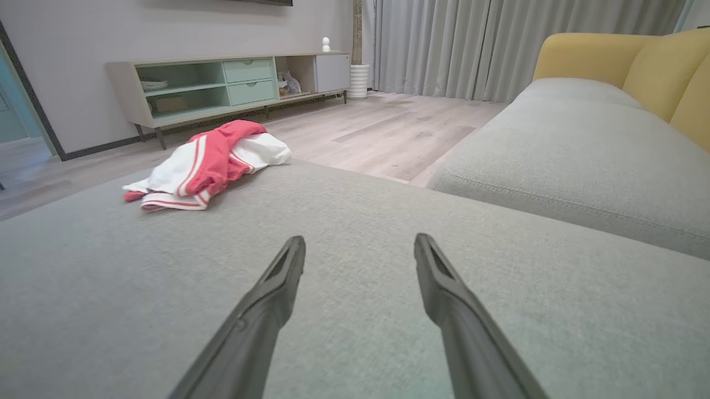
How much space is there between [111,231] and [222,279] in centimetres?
17.0

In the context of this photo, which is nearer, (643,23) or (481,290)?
(481,290)

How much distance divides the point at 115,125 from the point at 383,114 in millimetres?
2010

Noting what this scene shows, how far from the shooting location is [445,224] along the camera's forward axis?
0.911 feet

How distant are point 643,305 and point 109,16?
251.7 cm

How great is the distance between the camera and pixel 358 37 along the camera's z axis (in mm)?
2990

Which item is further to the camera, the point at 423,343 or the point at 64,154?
the point at 64,154

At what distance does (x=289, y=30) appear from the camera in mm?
2534

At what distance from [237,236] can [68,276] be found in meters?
0.147

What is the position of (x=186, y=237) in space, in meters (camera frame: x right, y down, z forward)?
(-0.166, 0.016, 0.265)

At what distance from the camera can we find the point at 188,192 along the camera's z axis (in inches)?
12.08

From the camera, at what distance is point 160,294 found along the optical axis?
206mm

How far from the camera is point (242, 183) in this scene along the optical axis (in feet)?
1.218

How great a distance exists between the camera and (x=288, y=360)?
0.158m

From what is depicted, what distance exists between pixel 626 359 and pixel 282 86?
108.09 inches

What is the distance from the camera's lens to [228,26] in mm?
2100

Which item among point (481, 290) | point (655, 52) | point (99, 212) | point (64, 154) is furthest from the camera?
point (64, 154)

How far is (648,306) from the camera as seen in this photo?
0.607 ft

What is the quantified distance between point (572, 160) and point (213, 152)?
60.0 cm

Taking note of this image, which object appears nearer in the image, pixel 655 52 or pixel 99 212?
pixel 99 212

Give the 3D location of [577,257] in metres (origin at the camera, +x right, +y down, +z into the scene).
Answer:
(0.194, 0.032, 0.235)

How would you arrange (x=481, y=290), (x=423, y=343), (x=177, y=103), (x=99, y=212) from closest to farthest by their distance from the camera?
1. (x=423, y=343)
2. (x=481, y=290)
3. (x=99, y=212)
4. (x=177, y=103)

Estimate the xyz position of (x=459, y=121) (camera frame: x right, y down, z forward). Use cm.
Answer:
(87.2, -84.4, 228.2)
